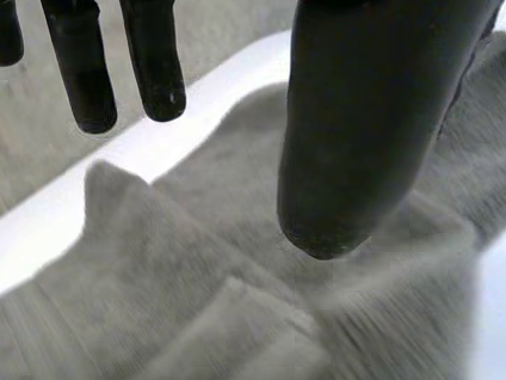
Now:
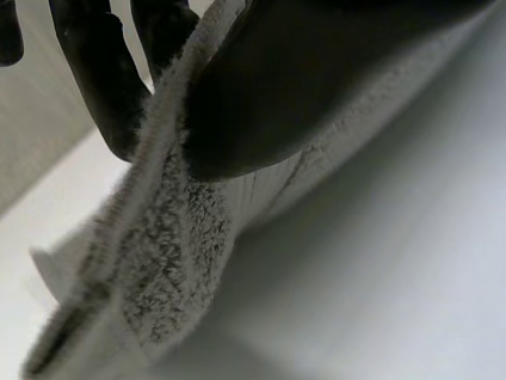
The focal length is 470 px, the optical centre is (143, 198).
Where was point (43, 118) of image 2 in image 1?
out of view
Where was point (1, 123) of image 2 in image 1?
out of view
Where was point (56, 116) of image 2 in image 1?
out of view
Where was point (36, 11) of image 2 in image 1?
out of view
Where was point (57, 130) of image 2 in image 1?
out of view
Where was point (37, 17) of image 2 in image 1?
out of view
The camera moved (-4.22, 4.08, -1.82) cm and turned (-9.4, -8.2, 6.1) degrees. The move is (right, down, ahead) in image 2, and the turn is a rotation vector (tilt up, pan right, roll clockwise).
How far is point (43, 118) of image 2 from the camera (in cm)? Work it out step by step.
In image 1: out of view, so can't triangulate
Estimated depth ≈ 68.4 cm
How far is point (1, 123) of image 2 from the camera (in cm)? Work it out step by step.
In image 1: out of view, so can't triangulate
Estimated depth ≈ 65.6 cm
